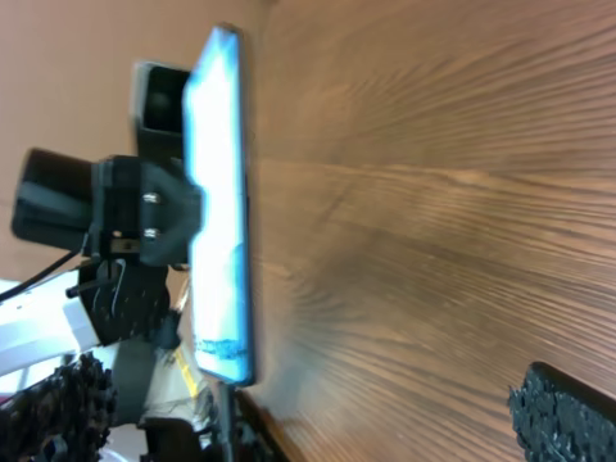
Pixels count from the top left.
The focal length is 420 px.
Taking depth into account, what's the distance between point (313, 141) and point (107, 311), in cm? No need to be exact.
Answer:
40
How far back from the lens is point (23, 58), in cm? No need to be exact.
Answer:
81
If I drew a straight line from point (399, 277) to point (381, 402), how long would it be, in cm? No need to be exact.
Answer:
12
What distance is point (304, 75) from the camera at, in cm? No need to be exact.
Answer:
73
